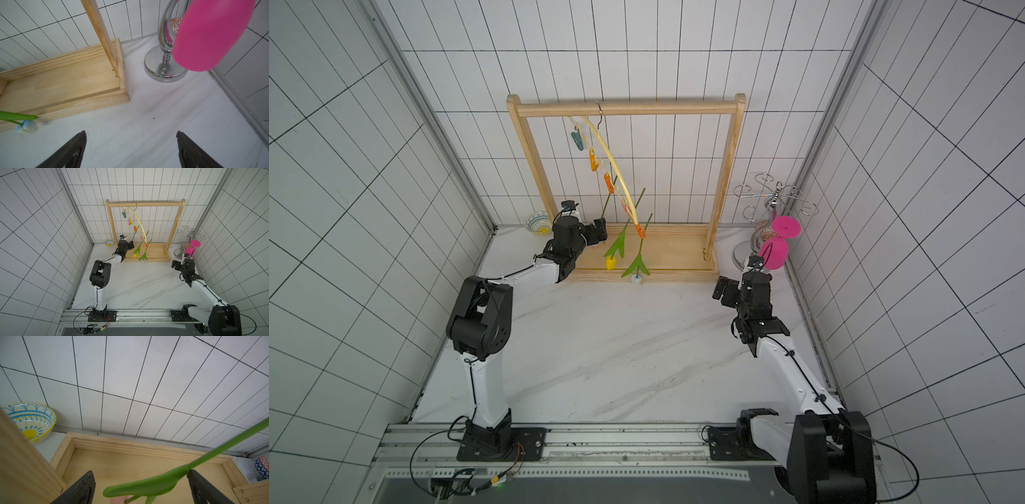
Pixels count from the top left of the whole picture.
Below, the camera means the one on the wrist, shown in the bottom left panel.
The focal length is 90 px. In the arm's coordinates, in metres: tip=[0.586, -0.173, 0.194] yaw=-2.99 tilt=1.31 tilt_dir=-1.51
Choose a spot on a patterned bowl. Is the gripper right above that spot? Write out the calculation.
Patterned bowl: pixel (30, 421)
Where the gripper would land: (113, 502)
Error right in the picture ≈ -0.234 m
Error up in the picture ≈ 0.134 m
Picture right, in the arm's axes = (cos(yaw), sin(yaw)) = (cos(-2.99), sin(-2.99)) = (-0.989, -0.151)
Picture up, in the arm's axes = (-sin(yaw), cos(yaw)) = (0.151, -0.989)
Move = error right · picture right + error up · picture up = -0.234 · (-0.989, -0.151) + 0.134 · (0.151, -0.989) = (0.252, -0.097) m
Goal = tip + move = (0.586, -0.173) + (0.252, -0.097) = (0.838, -0.270) m
Length of the move = √(0.252² + (-0.097)²) = 0.270 m
Lined up (within 0.02 m)? 0.270 ≥ 0.02, so no
